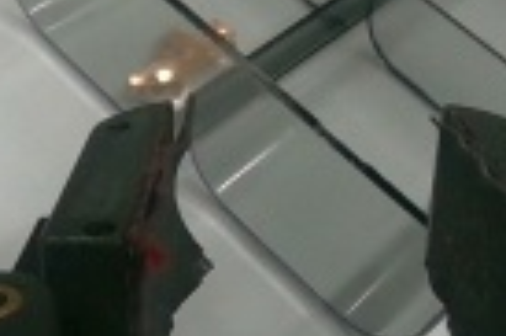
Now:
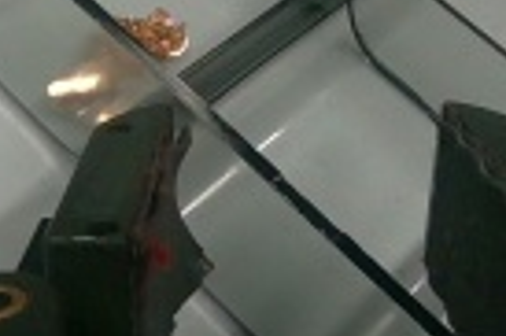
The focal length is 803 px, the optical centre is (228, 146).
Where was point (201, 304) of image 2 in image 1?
[245, 247]
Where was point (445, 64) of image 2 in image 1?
[450, 68]
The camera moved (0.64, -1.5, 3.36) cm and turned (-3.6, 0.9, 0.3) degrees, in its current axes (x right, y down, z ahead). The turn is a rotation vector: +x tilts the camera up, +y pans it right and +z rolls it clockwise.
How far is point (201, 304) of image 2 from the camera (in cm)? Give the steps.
Match in image 1: (245, 247)
Lens distortion: small
With the camera's turn undone = (245, 247) rotated by (3.6, -0.9, -0.3) degrees = (233, 196)
Shift in y = 196 - 304 = -108 px
Pixels from centre = 196 - 146 = 50 px
Depth = (focal length * move down - pixels from centre * move ahead) / shift = (803 * (-1.5) - 50 * 3.36) / (-108) = (-1204.5 - 168) / (-108) = -1372.5 / (-108) = 12.7 cm
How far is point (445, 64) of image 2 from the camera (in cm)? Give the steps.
Match in image 1: (450, 68)
Lens distortion: small
With the camera's turn undone = (450, 68) rotated by (3.6, -0.9, -0.3) degrees = (438, 16)
Shift in y = 16 - 64 = -48 px
Pixels from centre = 16 - 146 = -130 px
Depth = (focal length * move down - pixels from centre * move ahead) / shift = (803 * (-1.5) - (-130) * 3.36) / (-48) = (-1204.5 - (-436.8)) / (-48) = -767.7 / (-48) = 16.0 cm
